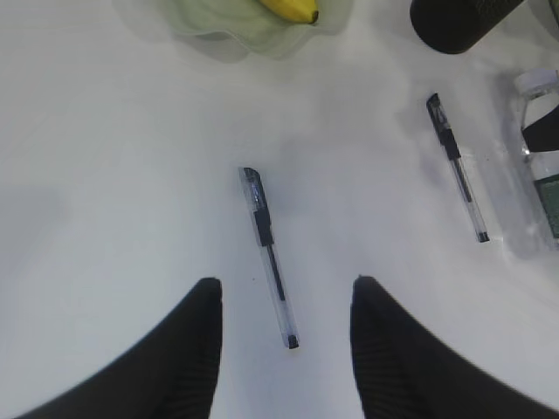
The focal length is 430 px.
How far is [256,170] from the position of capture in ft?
1.22

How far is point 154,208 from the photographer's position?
0.34 meters

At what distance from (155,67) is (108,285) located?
0.611 ft

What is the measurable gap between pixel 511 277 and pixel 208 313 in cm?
38.8

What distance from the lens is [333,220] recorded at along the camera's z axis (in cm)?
37.8

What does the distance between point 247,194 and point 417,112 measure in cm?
19.2

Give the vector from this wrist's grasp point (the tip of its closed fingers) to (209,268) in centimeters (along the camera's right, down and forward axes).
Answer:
(-5.9, 2.7, 22.2)

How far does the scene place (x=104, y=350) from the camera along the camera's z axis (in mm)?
312

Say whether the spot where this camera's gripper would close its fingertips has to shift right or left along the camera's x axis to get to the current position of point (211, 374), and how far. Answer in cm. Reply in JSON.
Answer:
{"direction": "left", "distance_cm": 1.9}

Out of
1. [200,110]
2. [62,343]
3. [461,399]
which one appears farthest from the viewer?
[200,110]

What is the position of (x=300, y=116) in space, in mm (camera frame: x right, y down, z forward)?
(20, -72, 395)

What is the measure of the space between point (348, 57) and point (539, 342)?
1.050ft

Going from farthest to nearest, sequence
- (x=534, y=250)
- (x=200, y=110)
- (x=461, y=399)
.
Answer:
(x=534, y=250)
(x=200, y=110)
(x=461, y=399)

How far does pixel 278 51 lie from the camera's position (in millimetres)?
405

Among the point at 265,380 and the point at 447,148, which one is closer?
the point at 265,380

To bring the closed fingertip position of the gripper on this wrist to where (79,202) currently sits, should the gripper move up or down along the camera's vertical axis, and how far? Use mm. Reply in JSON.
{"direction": "up", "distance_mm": 26}

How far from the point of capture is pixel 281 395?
1.092 feet

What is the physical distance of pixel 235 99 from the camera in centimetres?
38.4

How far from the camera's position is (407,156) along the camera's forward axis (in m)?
0.41

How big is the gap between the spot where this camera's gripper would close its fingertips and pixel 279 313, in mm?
235

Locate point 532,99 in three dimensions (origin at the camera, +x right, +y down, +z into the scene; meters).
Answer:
(0.262, -0.099, 0.450)

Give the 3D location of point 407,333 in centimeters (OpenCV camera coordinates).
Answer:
(2.6, 2.8, 8.7)

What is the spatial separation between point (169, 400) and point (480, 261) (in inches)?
15.39

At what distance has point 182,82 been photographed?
1.234ft

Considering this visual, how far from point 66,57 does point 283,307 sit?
272 millimetres

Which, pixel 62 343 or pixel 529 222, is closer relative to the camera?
pixel 62 343
